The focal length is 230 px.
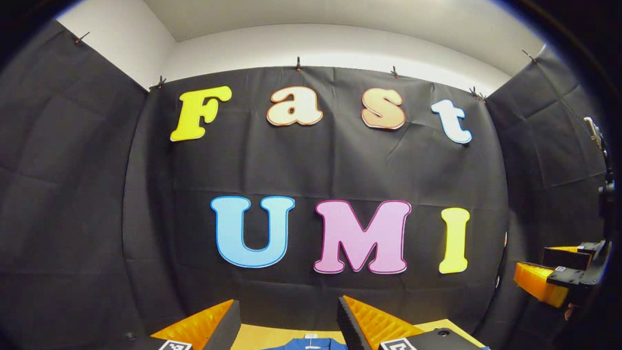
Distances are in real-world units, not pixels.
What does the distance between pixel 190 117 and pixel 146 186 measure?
44.6 centimetres

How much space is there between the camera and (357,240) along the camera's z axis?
0.78 m

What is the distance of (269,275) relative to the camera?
763mm

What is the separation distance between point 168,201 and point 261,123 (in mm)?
586

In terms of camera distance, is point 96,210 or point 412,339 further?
point 96,210

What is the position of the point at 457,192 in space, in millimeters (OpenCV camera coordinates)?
(612, 52, 772)

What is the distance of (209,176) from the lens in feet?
2.84

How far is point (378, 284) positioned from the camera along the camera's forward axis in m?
0.73

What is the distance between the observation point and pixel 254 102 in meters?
0.97

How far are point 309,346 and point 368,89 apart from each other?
4.068 ft

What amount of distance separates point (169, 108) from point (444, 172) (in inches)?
54.76

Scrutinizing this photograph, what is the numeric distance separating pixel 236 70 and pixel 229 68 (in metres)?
0.13

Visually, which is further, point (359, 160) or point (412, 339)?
point (359, 160)

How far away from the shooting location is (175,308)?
725 mm

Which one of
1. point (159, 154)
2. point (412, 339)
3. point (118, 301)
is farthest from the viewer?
point (159, 154)

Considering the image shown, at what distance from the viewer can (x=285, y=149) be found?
2.946 feet

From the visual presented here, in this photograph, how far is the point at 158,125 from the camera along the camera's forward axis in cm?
95.7

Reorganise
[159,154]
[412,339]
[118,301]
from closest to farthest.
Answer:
1. [412,339]
2. [118,301]
3. [159,154]

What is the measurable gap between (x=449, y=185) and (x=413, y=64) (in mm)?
853

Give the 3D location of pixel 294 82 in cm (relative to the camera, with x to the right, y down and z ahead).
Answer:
(-6.6, -52.2, 100.3)

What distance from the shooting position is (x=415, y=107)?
93.2 cm

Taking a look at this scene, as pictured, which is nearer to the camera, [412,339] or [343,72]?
[412,339]

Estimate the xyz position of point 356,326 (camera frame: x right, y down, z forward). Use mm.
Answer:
(27, 89, 90)
